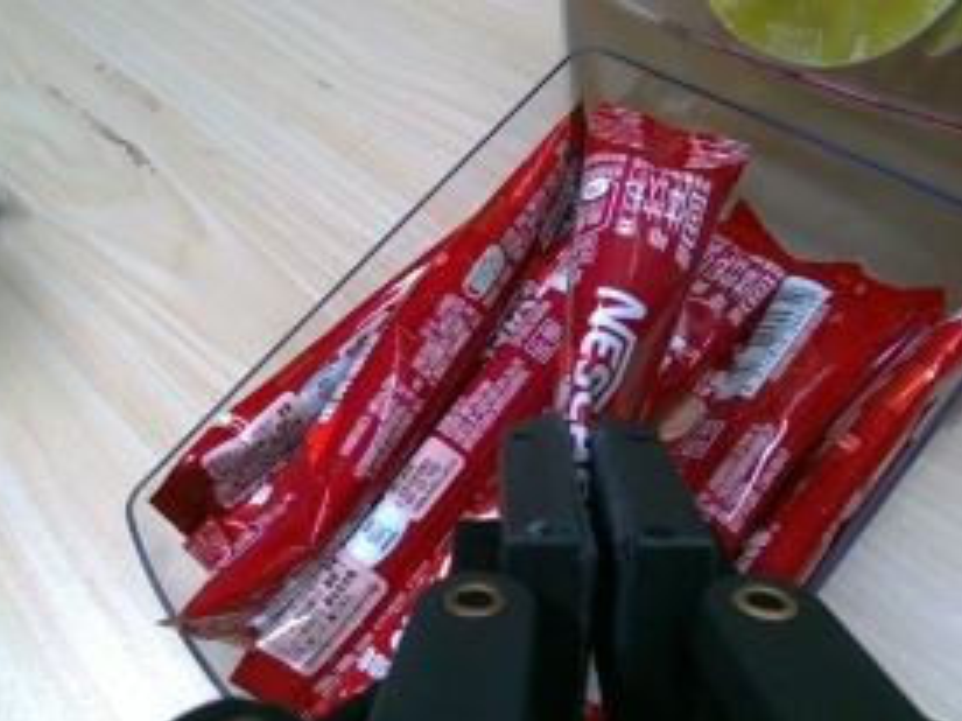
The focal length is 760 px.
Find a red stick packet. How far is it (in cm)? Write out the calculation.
Location: (816, 505)
Edge pixels: (858, 404), (908, 442)
Size in pixels = √((908 − 858)² + (442 − 404)²) = 63 px
Actual size ≈ 1.1 cm
Distance = focal length × actual size ÷ size in pixels = 760 × 1.1 ÷ 63 = 13.3 cm
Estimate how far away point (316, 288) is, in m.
0.273
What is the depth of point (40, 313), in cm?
28.6
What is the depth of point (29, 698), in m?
0.208
